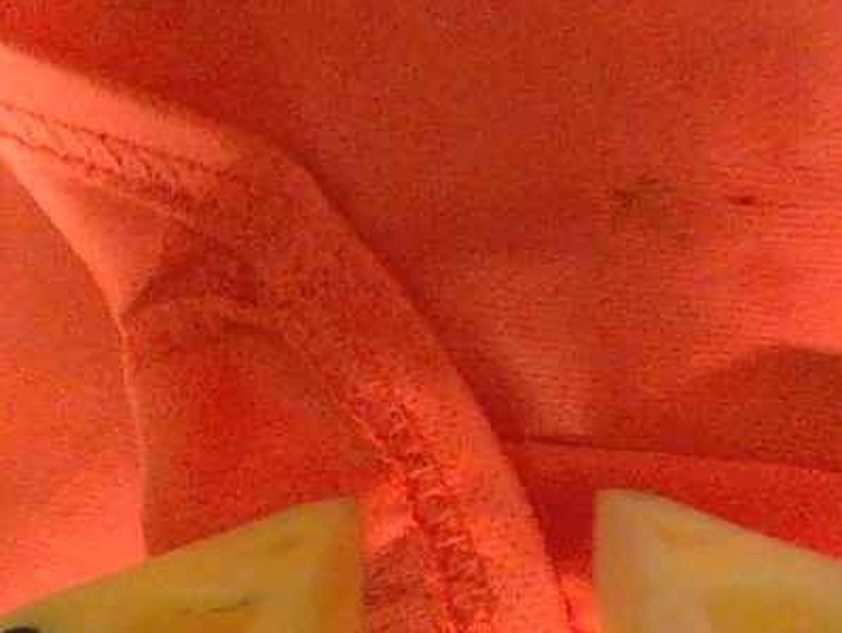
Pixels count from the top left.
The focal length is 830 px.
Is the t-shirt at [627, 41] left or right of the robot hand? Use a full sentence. To center on the t-shirt at [627, 41], the arm must translate right.
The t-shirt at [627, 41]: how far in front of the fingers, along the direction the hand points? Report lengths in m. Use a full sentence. Along the gripper's pointing direction, the t-shirt at [627, 41] lies ahead of the fingertips by 0.025 m.
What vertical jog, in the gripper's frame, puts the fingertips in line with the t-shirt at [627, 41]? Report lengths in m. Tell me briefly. Move 0.051 m up.
